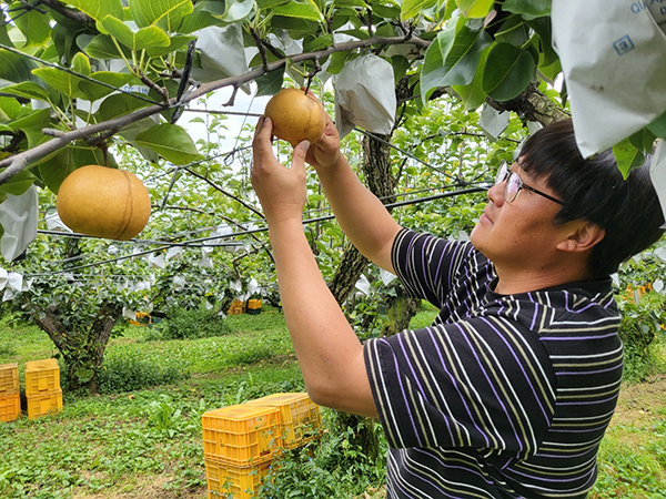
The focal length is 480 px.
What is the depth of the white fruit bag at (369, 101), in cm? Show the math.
Edges: (369, 54), (369, 132)
Real span ≈ 19.8 cm
Span in pixels = 132 − 54 = 78 px
Distance = focal length × real span ÷ span in pixels = 480 × 19.8 ÷ 78 = 121.8 cm
